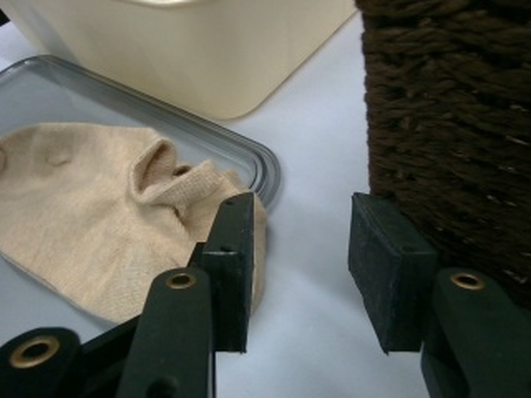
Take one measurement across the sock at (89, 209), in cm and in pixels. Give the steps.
Real size ≈ 8.7 cm
Edges: (42, 281), (144, 128)
Size in the image = √((144 − 42)² + (281 − 128)²) = 184 px
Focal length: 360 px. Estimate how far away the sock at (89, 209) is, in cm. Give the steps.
Distance = focal length × real size ÷ size in the image = 360 × 8.7 ÷ 184 = 17.0 cm
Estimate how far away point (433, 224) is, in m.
0.125
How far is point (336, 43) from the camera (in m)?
0.251
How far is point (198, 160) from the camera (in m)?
0.203
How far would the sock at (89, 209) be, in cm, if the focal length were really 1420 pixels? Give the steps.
Distance = focal length × real size ÷ size in the image = 1420 × 8.7 ÷ 184 = 67.1 cm
